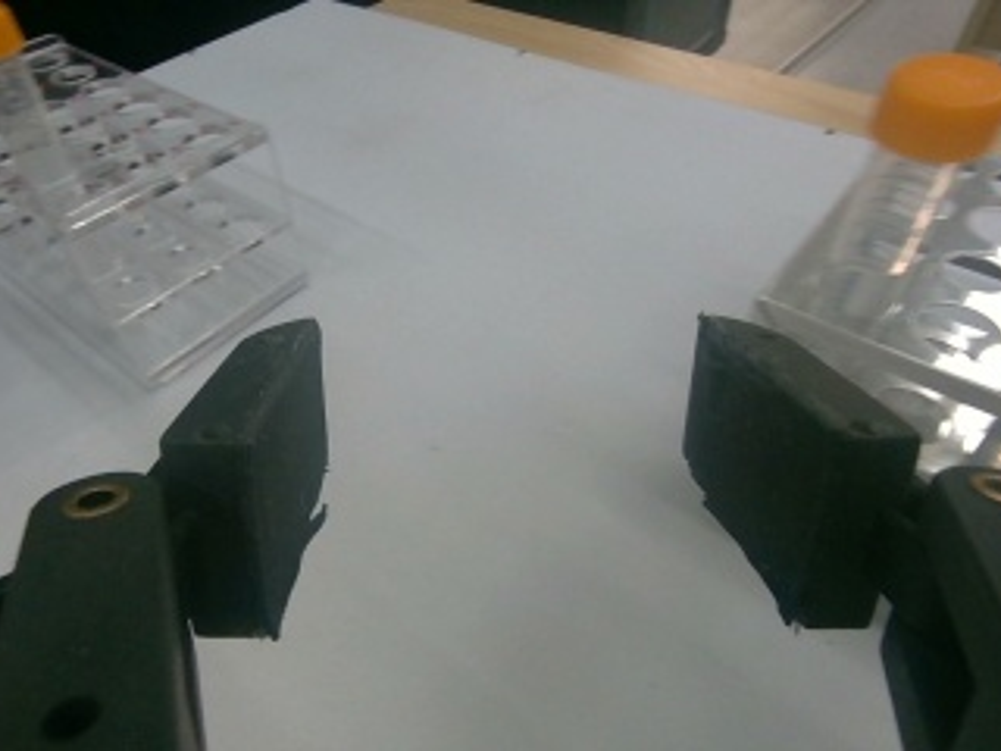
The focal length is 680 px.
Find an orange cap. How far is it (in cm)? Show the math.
Pixel: (949, 92)
Opposite edges: (889, 79), (996, 132)
Apparent size = sqrt((996 - 889)^2 + (132 - 79)^2) = 119 px
Actual size: about 2.0 cm
Distance = focal length * actual size / apparent size = 680 * 2.0 / 119 = 11.4 cm
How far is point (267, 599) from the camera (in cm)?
7.9
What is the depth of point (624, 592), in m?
0.19
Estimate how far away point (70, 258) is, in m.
0.21
